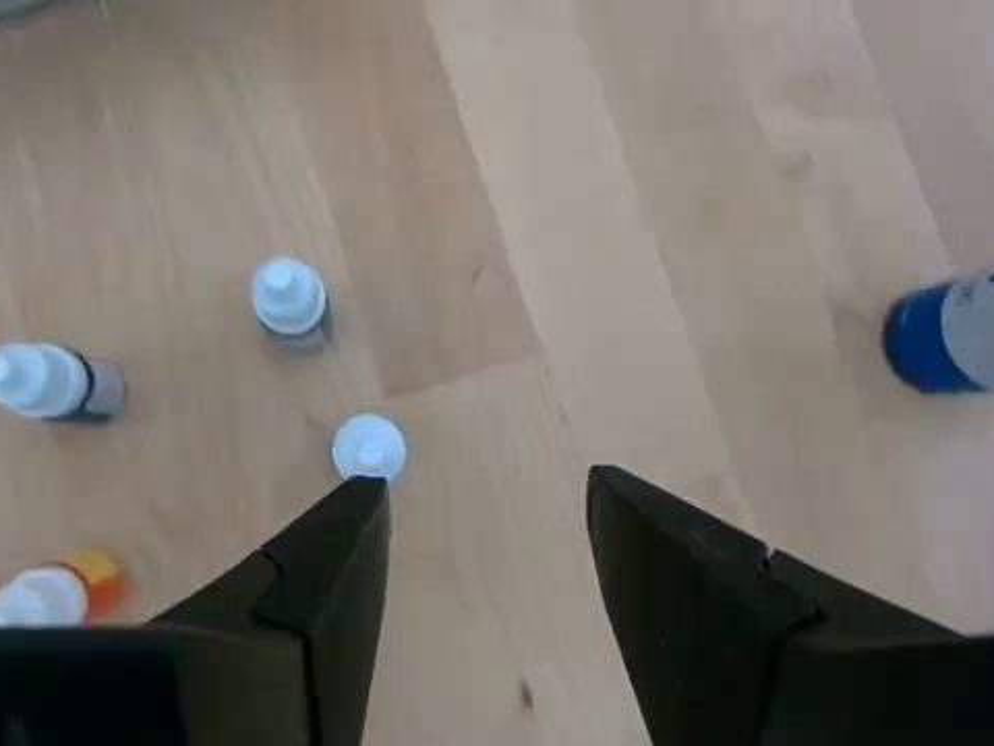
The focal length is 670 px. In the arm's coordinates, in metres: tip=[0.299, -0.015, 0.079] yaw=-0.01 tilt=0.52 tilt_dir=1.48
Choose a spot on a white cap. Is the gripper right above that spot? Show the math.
White cap: at (371, 448)
Going straight down, the gripper lands at: (449, 485)
Offset right in the picture: about -0.021 m
Offset up in the picture: about 0.010 m
Picture right, in the arm's axes = (cos(yaw), sin(yaw)) = (cos(-0.01), sin(-0.01)) = (1.000, -0.010)
Picture up, in the arm's axes = (-sin(yaw), cos(yaw)) = (0.010, 1.000)
Move = offset right * picture right + offset up * picture up = -0.021 * (1.000, -0.010) + 0.010 * (0.010, 1.000) = (-0.021, 0.010) m
New position = tip + move = (0.299, -0.015) + (-0.021, 0.010) = (0.278, -0.005) m
Distance to move = sqrt((-0.021)^2 + 0.010^2) = 0.023 m
Lined up (within 0.02 m)? 0.023 >= 0.02, so no
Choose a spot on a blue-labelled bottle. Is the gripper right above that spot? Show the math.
Blue-labelled bottle: at (986, 322)
Going straight down, the gripper lands at: (449, 485)
Offset right in the picture: about 0.140 m
Offset up in the picture: about 0.043 m
Picture right, in the arm's axes = (cos(yaw), sin(yaw)) = (cos(-0.01), sin(-0.01)) = (1.000, -0.010)
Picture up, in the arm's axes = (-sin(yaw), cos(yaw)) = (0.010, 1.000)
Move = offset right * picture right + offset up * picture up = 0.140 * (1.000, -0.010) + 0.043 * (0.010, 1.000) = (0.140, 0.042) m
New position = tip + move = (0.299, -0.015) + (0.140, 0.042) = (0.439, 0.027) m
Distance to move = sqrt(0.140^2 + 0.042^2) = 0.146 m
Lined up (within 0.02 m)? 0.146 >= 0.02, so no
